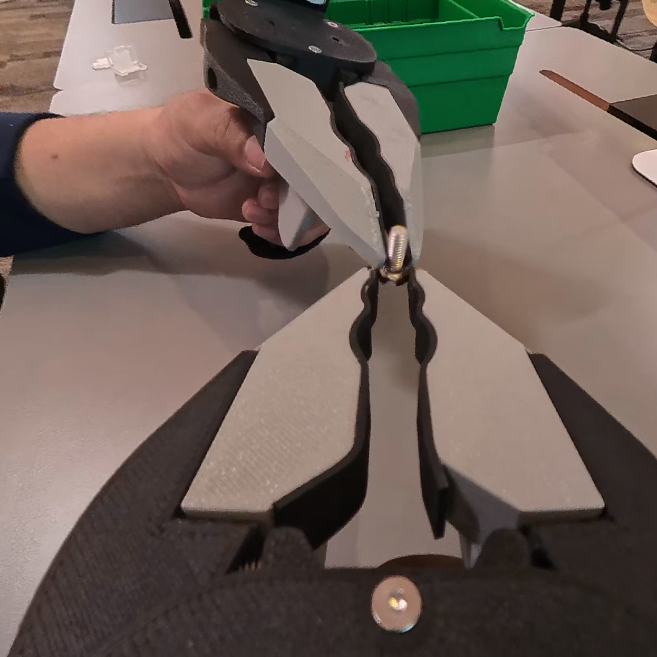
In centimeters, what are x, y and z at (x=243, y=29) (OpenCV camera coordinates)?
(-3.3, -12.2, 17.5)

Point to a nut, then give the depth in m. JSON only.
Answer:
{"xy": [393, 274], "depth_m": 0.138}

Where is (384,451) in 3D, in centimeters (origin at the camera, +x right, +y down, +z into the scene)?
(3.0, 6.2, 21.4)

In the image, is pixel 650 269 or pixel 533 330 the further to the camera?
pixel 650 269

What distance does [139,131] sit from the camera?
0.268m

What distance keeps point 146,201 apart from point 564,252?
29.5 centimetres

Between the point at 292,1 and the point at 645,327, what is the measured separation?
0.274 meters

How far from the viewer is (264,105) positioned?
0.153 metres

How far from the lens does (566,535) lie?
2.25 inches

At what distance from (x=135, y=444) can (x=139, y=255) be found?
154 mm

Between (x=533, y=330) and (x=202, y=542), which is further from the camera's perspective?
(x=533, y=330)

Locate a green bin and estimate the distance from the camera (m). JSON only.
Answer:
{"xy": [436, 46], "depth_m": 0.350}

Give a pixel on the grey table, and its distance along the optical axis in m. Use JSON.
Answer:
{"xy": [573, 298], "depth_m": 0.264}

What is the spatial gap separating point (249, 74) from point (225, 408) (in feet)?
0.450

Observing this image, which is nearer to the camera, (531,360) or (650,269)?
(531,360)

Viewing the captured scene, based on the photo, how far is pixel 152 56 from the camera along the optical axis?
0.623m

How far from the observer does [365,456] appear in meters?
0.077

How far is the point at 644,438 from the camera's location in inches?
7.82

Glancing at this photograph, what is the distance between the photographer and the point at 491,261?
29.4 centimetres

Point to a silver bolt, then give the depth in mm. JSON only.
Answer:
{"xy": [396, 241], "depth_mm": 136}

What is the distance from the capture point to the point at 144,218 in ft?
1.033
